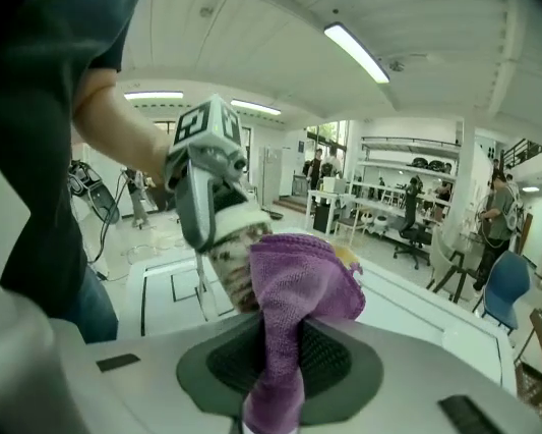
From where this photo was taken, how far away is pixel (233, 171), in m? It's roughly 0.212 metres from the lens.
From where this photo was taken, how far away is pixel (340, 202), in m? It's roughly 2.823 metres from the lens.
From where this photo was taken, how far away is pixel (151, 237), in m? It's roughly 2.702 metres from the lens.
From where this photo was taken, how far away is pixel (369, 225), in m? It's roughly 3.024 metres from the lens.
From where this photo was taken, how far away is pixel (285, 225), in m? It's roughly 3.566 metres from the lens.
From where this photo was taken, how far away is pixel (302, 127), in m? It's roughly 5.008 metres from the lens.
